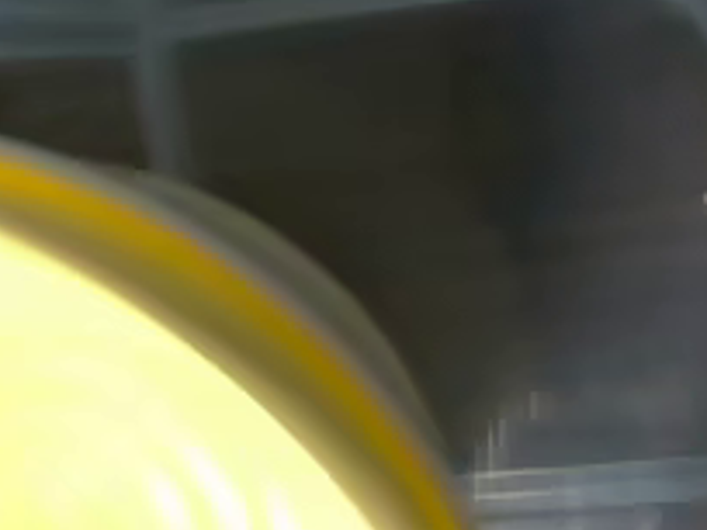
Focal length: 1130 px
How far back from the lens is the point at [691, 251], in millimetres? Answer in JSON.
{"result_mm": 145}

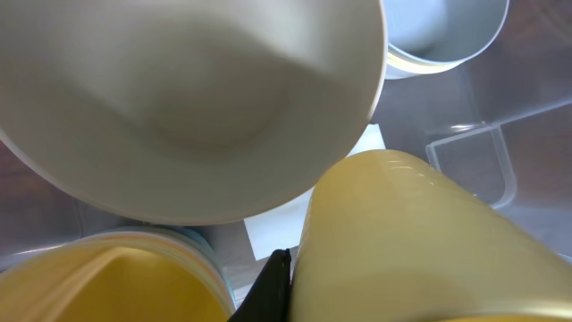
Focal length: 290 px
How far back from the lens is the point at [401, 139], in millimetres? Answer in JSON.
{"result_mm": 248}

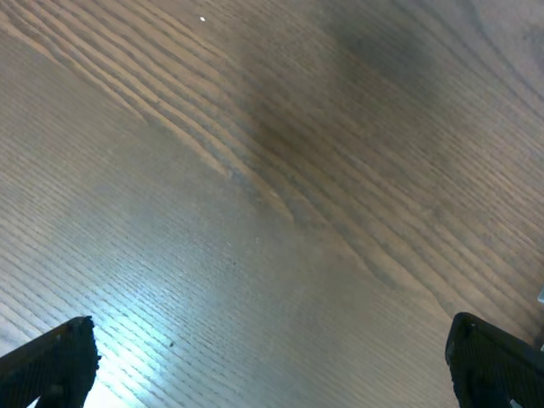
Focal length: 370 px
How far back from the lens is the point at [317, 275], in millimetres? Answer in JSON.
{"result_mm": 289}

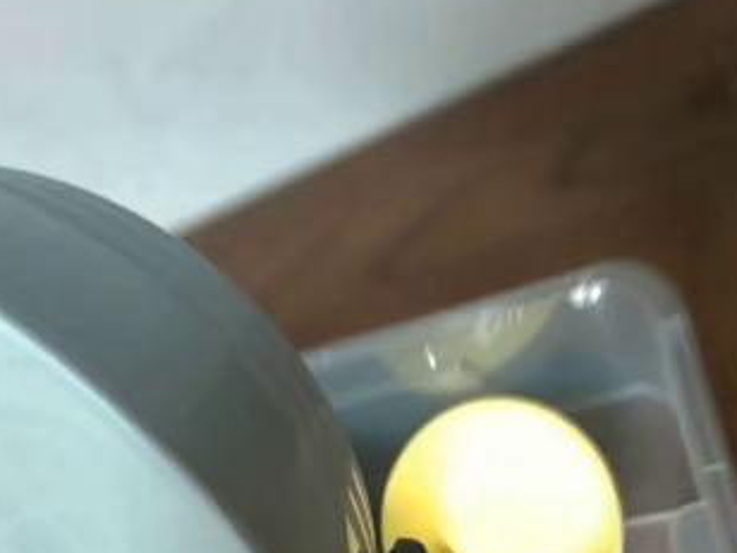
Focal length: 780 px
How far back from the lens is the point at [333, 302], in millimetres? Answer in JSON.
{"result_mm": 541}

